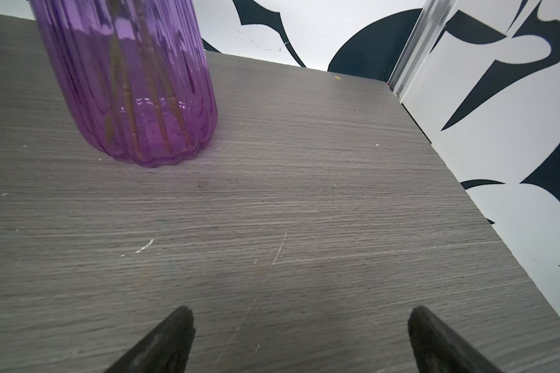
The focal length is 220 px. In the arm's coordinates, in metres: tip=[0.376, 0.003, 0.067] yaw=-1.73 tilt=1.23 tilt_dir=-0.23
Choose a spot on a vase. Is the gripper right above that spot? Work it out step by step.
Vase: at (122, 37)
Going straight down, the gripper lands at: (283, 347)
Error right in the image ≈ -0.115 m
Error up in the image ≈ 0.124 m
Image right, in the arm's axes = (cos(yaw), sin(yaw)) = (cos(-1.73), sin(-1.73)) = (-0.159, -0.987)
Image up, in the arm's axes = (-sin(yaw), cos(yaw)) = (0.987, -0.159)
Move = error right × image right + error up × image up = -0.115 × (-0.159, -0.987) + 0.124 × (0.987, -0.159) = (0.141, 0.094) m
New position = tip + move = (0.376, 0.003) + (0.141, 0.094) = (0.517, 0.097) m
Distance to move = √(0.141² + 0.094²) = 0.169 m
Lined up (within 0.02 m)? 0.169 ≥ 0.02, so no
